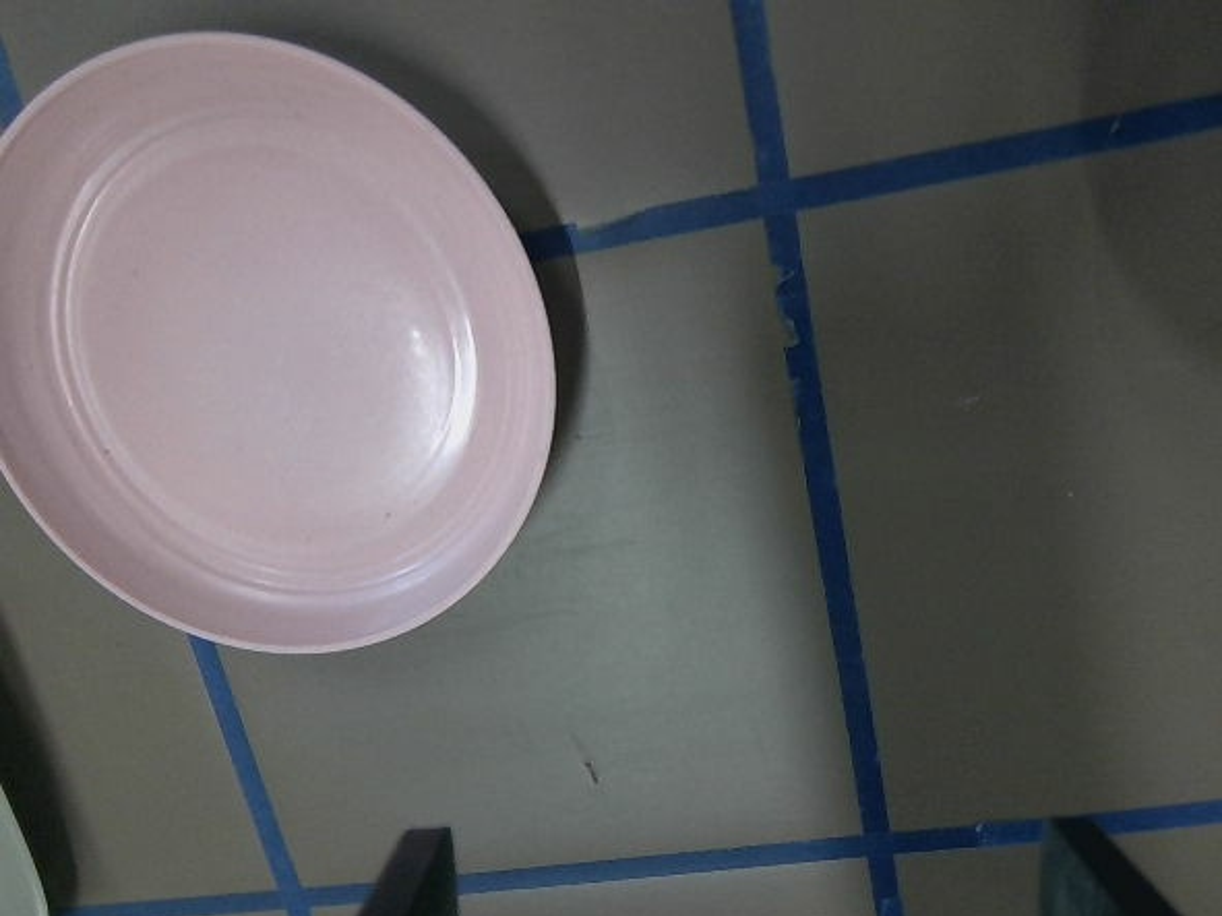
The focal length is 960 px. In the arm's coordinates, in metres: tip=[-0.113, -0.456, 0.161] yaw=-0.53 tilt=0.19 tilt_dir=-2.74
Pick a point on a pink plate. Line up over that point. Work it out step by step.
Pink plate: at (278, 381)
Going straight down, the gripper lands at: (766, 528)
Offset right in the picture ≈ -0.168 m
Offset up in the picture ≈ 0.053 m
Picture right, in the arm's axes = (cos(yaw), sin(yaw)) = (cos(-0.53), sin(-0.53)) = (0.863, -0.506)
Picture up, in the arm's axes = (-sin(yaw), cos(yaw)) = (0.506, 0.863)
Move = offset right × picture right + offset up × picture up = -0.168 × (0.863, -0.506) + 0.053 × (0.506, 0.863) = (-0.118, 0.131) m
Target = tip + move = (-0.113, -0.456) + (-0.118, 0.131) = (-0.231, -0.325) m
Length of the move = √((-0.118)² + 0.131²) = 0.176 m
Lined up before the move (within 0.02 m)? 0.176 ≥ 0.02, so no
